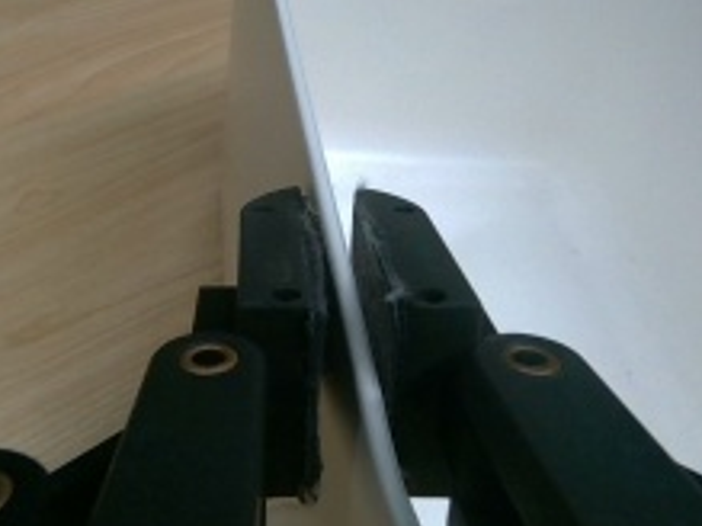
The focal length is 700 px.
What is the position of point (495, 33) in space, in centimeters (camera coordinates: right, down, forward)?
(5.8, -9.4, 29.0)

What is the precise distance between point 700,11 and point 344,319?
9.95 inches

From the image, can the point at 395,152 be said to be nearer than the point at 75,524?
No

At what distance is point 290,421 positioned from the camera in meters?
0.08

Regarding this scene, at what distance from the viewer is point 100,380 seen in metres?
0.23

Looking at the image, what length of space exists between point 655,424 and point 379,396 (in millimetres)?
207

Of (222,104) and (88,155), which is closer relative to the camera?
(88,155)

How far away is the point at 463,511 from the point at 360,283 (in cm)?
3.0

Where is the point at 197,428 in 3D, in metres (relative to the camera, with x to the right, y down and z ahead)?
(-0.014, 0.015, 0.061)

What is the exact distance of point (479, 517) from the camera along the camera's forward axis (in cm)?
7.3

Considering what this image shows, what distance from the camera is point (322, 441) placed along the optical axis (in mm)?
89

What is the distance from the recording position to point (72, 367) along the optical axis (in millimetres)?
227

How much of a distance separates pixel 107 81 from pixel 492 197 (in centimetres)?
19.1

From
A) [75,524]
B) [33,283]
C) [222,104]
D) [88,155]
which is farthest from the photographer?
[222,104]

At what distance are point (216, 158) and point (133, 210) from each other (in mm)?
49

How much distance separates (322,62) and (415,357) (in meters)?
0.22

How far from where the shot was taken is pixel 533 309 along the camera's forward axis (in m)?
0.28

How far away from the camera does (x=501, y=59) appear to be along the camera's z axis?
0.30 m

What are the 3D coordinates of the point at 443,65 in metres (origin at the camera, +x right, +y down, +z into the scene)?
(0.038, -0.082, 0.294)

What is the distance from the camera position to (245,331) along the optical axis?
0.254ft

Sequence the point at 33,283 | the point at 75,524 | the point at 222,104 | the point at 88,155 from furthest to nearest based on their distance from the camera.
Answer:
the point at 222,104, the point at 88,155, the point at 33,283, the point at 75,524

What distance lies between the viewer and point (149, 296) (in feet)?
0.83
